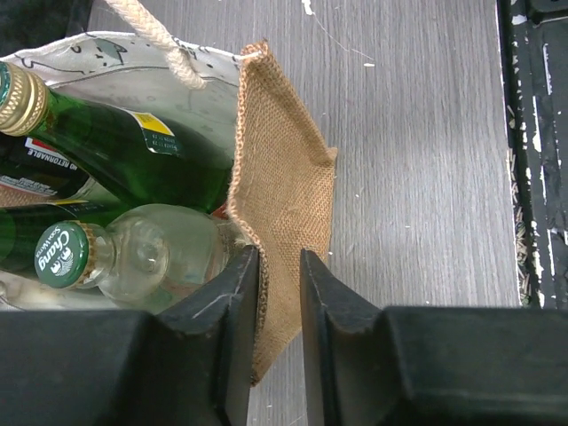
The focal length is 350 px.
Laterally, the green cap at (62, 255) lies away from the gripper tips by 8 centimetres to the left.
